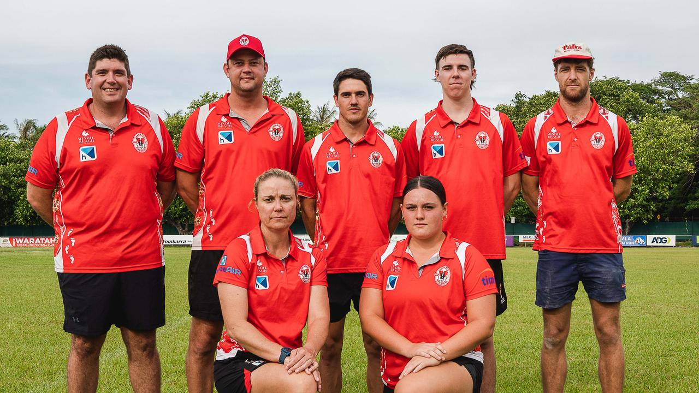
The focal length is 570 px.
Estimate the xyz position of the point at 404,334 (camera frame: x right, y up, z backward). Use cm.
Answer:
(38, -95, -391)

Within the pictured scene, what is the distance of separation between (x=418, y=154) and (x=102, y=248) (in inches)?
106

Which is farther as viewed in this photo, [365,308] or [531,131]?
[531,131]

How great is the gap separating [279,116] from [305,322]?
1833 mm

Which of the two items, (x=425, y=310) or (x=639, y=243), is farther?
(x=639, y=243)

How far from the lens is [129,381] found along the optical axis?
20.3ft

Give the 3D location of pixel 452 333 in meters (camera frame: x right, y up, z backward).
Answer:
(0.69, -0.92, -3.82)

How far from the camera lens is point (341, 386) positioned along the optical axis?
4.95 m

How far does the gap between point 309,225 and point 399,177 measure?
0.92 meters

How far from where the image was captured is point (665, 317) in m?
10.3

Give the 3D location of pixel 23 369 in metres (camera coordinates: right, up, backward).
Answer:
(-3.79, -2.01, -6.61)

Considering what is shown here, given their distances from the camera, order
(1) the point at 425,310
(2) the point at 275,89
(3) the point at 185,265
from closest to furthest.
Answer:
(1) the point at 425,310 → (3) the point at 185,265 → (2) the point at 275,89

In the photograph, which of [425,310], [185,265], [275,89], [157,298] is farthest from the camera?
[275,89]

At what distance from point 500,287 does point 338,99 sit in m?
2.09

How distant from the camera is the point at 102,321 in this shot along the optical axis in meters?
4.39

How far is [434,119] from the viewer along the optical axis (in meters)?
4.89

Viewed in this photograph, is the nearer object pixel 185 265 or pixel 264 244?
pixel 264 244

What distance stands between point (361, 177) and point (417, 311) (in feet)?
4.26

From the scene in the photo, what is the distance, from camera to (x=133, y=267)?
447 cm

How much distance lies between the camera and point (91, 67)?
15.0ft

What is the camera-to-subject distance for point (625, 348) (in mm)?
7887

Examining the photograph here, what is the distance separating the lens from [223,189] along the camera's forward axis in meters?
4.66

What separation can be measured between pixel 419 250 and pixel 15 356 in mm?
6038
